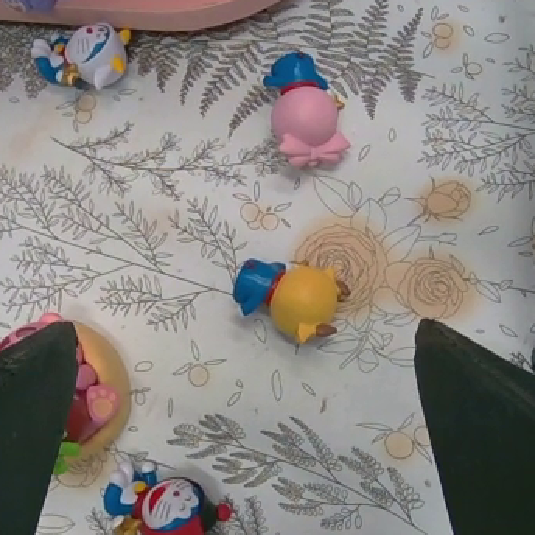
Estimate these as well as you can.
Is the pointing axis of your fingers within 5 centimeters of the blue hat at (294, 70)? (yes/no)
Yes

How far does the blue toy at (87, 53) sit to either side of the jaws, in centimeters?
7.6 centimeters left

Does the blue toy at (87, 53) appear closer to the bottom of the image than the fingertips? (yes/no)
No

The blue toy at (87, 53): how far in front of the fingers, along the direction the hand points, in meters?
Roughly 0.175 meters

